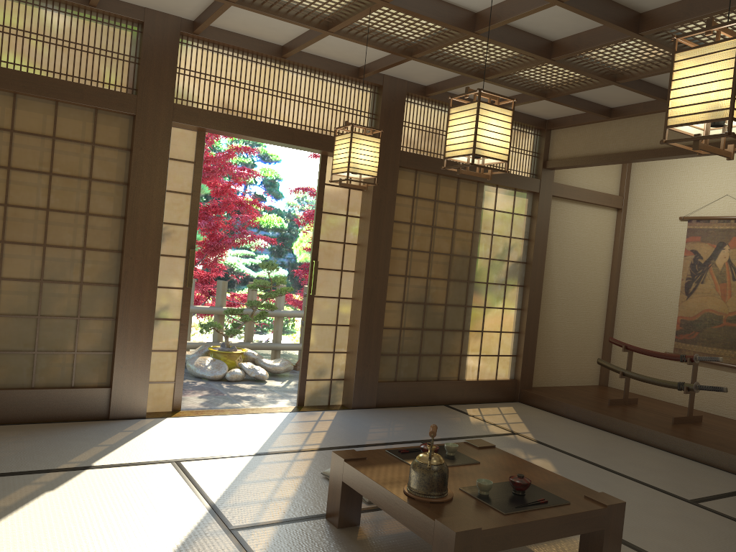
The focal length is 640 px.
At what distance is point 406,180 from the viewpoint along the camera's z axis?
5.95 metres

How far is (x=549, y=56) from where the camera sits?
458 centimetres

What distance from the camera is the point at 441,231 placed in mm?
6206

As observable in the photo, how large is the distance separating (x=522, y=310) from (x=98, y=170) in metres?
4.38

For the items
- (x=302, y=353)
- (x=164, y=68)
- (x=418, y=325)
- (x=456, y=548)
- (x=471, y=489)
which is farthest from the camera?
(x=418, y=325)

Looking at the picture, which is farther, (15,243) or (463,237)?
(463,237)

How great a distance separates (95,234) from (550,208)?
15.1 feet

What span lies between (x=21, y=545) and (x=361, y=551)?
146 cm

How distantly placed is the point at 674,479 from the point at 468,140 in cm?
313

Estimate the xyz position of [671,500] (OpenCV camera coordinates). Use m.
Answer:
(1.93, 1.43, 4.06)

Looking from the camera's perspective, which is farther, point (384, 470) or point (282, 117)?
point (282, 117)

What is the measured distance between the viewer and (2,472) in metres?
3.45

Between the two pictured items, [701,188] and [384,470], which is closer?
[384,470]

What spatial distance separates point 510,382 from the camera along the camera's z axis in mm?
6761

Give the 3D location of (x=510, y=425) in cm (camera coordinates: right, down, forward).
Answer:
(127, 133, 567)

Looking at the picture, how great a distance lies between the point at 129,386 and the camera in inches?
185

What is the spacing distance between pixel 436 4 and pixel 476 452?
275 centimetres

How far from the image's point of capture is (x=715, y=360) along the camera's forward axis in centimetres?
562

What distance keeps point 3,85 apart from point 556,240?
17.6ft

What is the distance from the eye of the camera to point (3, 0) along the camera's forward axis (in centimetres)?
421

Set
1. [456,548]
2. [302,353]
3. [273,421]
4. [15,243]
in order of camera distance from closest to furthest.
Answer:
[456,548] → [15,243] → [273,421] → [302,353]

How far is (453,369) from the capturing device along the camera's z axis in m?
6.41

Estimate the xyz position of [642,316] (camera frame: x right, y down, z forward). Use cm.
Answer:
(310, 46, 720)
